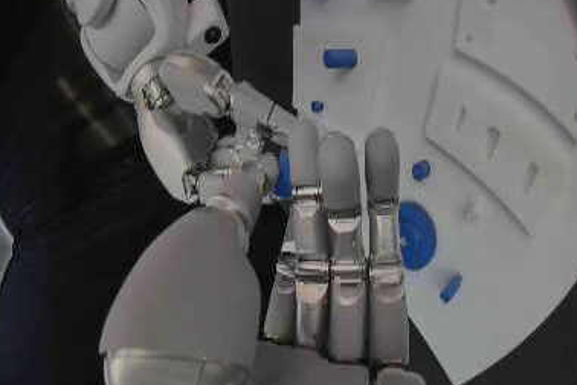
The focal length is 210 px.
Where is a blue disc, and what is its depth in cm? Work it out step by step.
Position in the image: (415, 232)
Edge pixels: (418, 202), (418, 271)
Span in the image = 271 - 202 = 69 px
True span: about 6.1 cm
Distance = focal length * true span / span in the image = 210 * 6.1 / 69 = 18.6 cm
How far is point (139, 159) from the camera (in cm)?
134.1
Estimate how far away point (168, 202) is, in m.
1.065
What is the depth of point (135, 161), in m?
1.338
